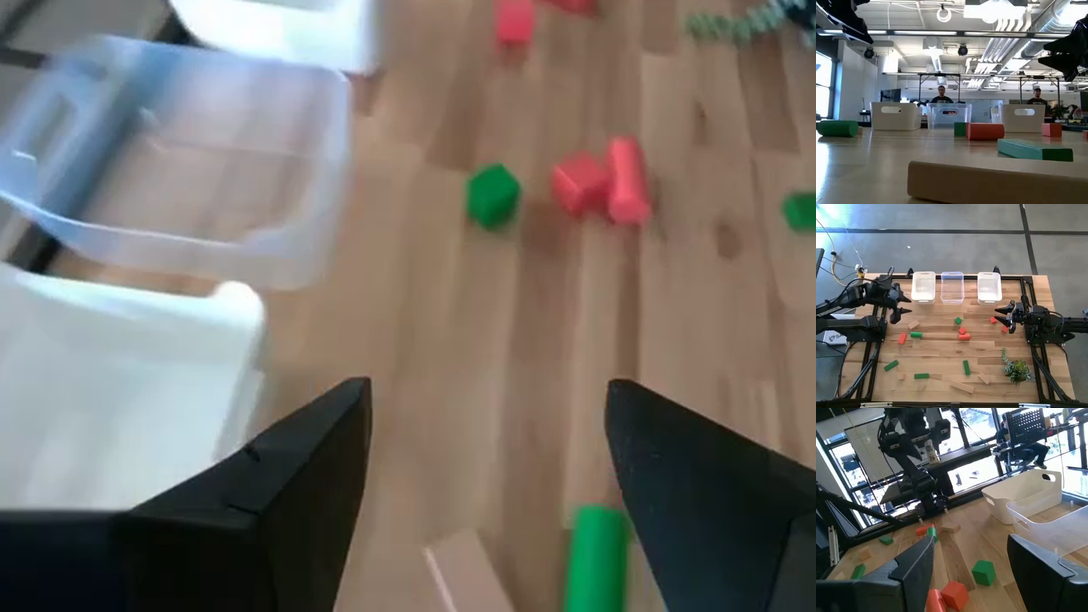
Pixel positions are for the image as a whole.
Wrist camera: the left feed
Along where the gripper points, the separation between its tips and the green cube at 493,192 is 30 centimeters.
